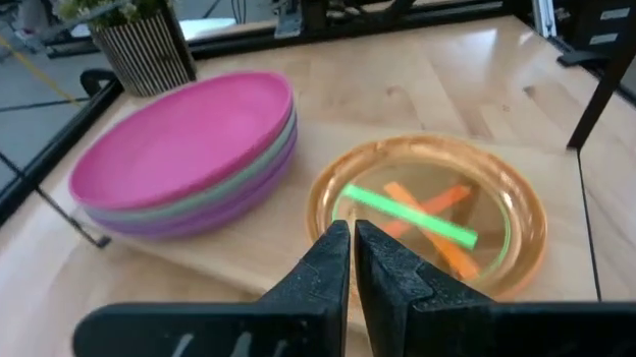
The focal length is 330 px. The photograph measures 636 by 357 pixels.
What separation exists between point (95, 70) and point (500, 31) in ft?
2.37

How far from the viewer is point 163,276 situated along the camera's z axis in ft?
0.95

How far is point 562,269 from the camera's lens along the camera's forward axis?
188 millimetres

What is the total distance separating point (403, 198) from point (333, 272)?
18.7 centimetres

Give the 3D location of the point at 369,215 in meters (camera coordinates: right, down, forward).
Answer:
(0.037, 0.027, 0.239)

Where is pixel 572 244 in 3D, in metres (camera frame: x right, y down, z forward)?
(0.157, 0.041, 0.199)

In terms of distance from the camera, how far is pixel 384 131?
316 millimetres

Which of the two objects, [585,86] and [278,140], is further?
[585,86]

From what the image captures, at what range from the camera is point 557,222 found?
212 millimetres

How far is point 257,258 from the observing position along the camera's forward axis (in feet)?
0.77

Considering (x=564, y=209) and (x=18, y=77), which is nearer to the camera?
(x=564, y=209)

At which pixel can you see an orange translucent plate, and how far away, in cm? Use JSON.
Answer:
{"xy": [530, 227], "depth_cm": 20.0}

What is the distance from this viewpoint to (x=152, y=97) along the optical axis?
56.7 cm

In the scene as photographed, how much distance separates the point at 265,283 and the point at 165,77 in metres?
0.47

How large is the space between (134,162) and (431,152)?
26.8 cm

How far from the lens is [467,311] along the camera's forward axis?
3.9 centimetres

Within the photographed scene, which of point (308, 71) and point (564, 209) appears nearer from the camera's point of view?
point (564, 209)

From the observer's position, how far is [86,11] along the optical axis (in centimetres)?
46.4
